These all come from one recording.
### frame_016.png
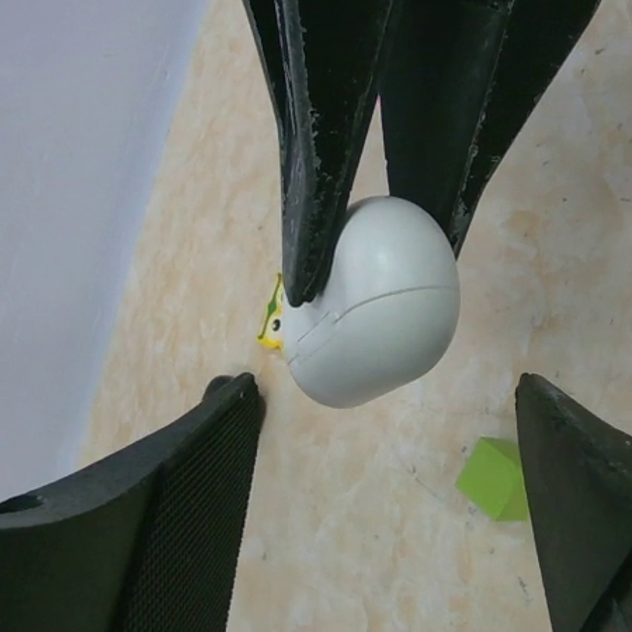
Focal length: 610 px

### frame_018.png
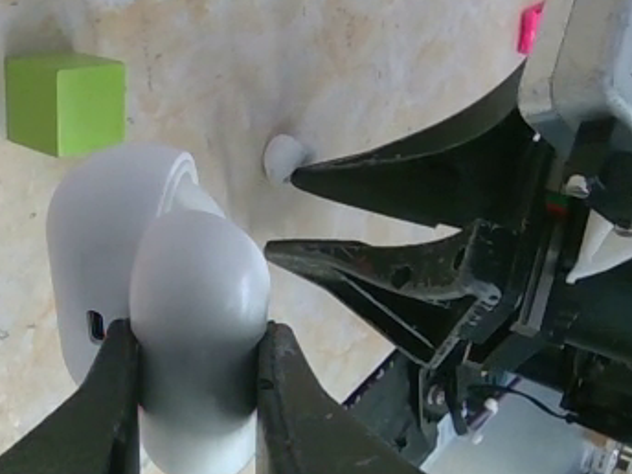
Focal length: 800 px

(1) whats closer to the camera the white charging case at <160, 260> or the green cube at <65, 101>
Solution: the white charging case
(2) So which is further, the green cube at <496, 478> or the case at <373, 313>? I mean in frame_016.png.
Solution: the green cube
